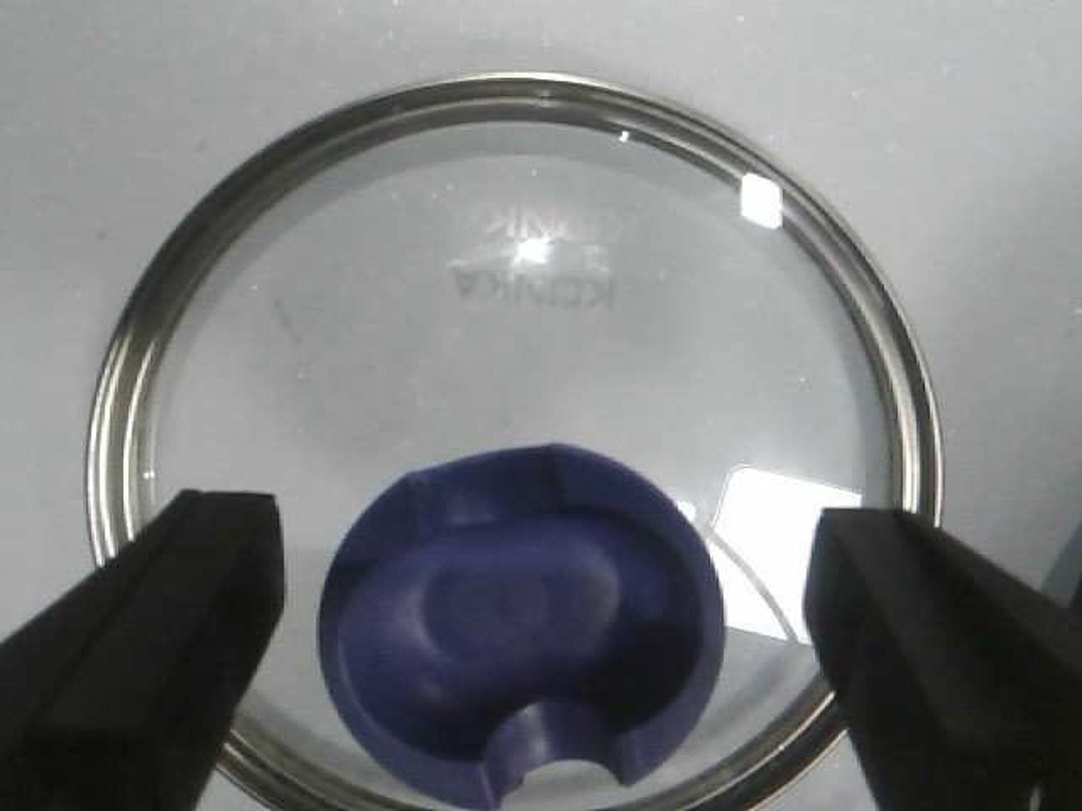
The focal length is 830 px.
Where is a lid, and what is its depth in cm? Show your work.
Position in the image: (460, 269)
Endpoints: (90, 442), (937, 442)
Size in the image = 937 - 90 = 847 px
Actual size ~ 17.6 cm
Depth = focal length * actual size / size in the image = 830 * 17.6 / 847 = 17.2 cm
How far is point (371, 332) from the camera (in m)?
0.174
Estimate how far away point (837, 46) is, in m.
0.164
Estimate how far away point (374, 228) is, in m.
0.170
